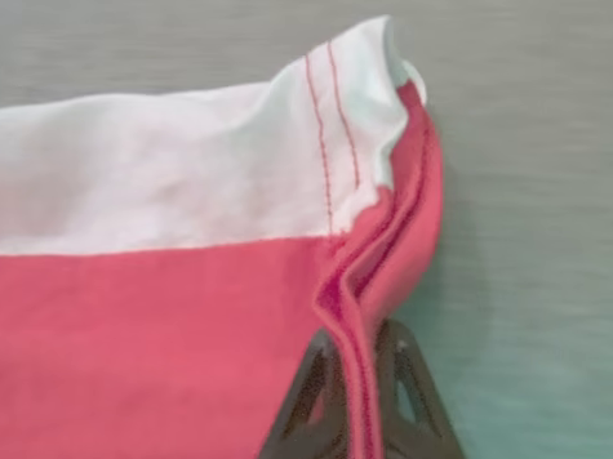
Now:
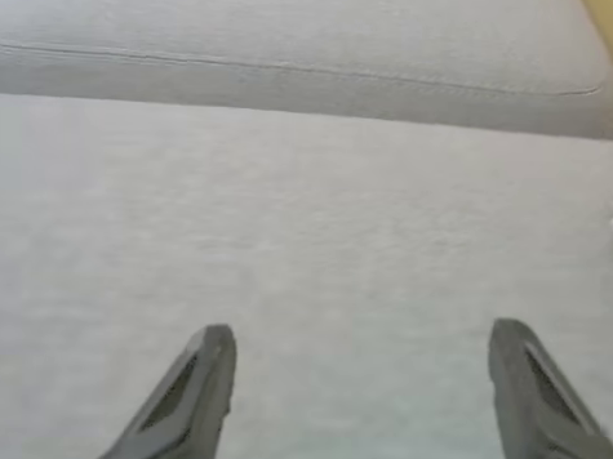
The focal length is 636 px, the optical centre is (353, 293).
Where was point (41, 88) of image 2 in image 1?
out of view
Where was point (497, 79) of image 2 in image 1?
out of view
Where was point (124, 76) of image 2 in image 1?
out of view
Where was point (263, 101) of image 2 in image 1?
out of view
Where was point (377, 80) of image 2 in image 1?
out of view
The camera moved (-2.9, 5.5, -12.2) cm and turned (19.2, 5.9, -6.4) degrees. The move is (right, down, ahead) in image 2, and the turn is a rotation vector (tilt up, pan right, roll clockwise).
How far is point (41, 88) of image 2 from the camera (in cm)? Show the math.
Match in image 1: out of view, so can't triangulate
Depth by eye ≈ 46.2 cm
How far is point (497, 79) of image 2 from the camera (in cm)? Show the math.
Match in image 1: out of view, so can't triangulate
Depth by eye ≈ 46.0 cm
